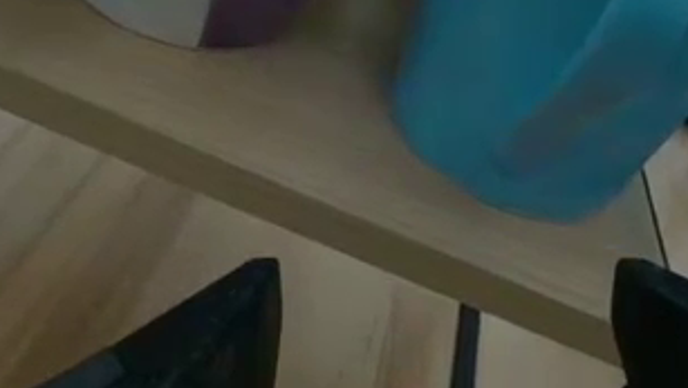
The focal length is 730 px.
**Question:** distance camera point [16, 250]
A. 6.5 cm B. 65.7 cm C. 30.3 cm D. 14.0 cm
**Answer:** C.

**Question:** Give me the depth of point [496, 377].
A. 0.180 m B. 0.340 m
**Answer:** B.

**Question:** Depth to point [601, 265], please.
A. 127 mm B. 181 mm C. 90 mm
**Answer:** B.

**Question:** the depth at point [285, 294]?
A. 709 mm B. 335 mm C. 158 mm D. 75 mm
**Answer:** B.

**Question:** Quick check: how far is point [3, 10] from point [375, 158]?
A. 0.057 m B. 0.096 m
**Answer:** B.

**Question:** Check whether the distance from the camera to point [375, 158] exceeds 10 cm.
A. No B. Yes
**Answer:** B.

